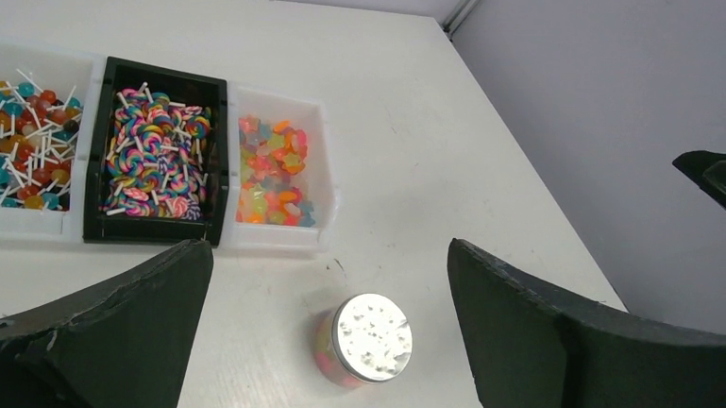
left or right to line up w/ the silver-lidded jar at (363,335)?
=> right
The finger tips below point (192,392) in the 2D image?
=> no
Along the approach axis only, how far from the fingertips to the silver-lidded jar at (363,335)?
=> 6.8 centimeters
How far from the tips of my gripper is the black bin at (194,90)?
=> 36.5 centimeters
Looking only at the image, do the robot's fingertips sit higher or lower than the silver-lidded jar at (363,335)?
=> higher
